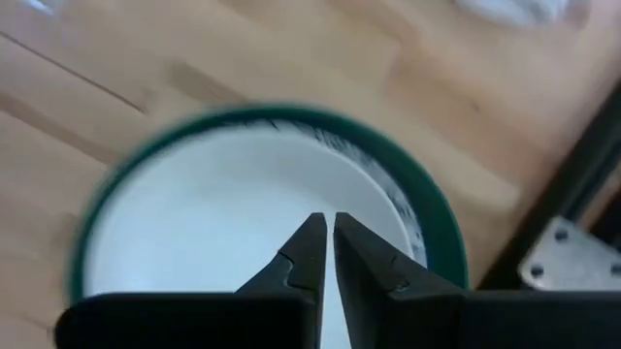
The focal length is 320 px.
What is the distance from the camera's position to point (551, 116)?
235mm

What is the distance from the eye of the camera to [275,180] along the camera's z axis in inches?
8.49

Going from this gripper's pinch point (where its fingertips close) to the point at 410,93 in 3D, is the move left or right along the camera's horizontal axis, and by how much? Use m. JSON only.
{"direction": "right", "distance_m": 0.062}

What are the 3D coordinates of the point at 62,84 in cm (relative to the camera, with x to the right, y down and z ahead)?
(-16.1, -5.7, 20.5)

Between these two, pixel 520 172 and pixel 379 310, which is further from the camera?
pixel 520 172

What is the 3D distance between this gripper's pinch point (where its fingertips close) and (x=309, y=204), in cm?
11.1

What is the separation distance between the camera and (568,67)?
22.8cm

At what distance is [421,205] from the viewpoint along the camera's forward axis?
0.23 m

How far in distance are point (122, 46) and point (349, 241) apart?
8.06 inches

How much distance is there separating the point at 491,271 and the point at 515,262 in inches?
0.78

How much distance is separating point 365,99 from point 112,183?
0.18 meters

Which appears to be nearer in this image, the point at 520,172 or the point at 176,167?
the point at 176,167

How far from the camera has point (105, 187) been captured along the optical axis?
0.696ft

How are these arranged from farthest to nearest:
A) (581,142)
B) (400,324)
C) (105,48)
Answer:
(581,142) → (105,48) → (400,324)

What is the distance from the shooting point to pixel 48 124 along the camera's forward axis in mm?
209

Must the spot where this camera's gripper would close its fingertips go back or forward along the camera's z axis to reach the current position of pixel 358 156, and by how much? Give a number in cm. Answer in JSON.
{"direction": "forward", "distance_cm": 10.7}

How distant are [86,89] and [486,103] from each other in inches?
10.92

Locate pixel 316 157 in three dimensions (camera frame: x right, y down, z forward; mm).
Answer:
(6, -10, 211)

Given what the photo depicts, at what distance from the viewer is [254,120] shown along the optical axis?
0.21 meters

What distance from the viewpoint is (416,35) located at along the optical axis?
21.8 centimetres

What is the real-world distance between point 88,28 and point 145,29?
3.5 centimetres

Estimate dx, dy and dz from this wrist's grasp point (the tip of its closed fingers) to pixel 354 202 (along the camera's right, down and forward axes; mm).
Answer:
(21, 2, 108)

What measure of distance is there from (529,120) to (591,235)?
0.325ft

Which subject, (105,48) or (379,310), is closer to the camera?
(379,310)

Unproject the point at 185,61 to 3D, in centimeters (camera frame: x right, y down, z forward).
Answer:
(-8.1, -7.3, 20.9)

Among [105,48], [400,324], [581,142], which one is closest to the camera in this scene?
[400,324]

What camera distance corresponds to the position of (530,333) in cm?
3.6
